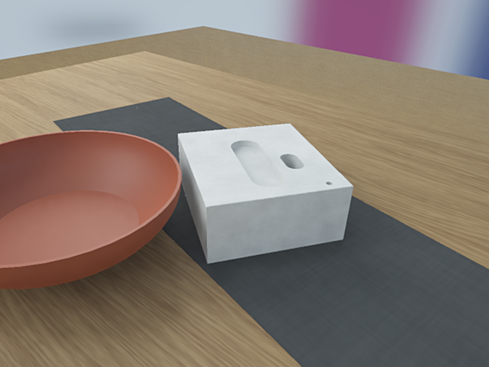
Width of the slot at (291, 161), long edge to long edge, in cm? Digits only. 1.9
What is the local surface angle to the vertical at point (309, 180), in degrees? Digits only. 90
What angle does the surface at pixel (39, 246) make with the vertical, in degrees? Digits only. 90
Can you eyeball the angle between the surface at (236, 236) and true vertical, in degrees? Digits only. 0
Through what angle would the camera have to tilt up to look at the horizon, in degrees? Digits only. 31
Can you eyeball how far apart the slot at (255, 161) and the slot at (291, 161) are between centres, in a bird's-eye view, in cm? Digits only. 3.7
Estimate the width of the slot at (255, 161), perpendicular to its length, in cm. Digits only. 3.2
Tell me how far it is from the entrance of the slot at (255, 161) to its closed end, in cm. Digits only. 0.8
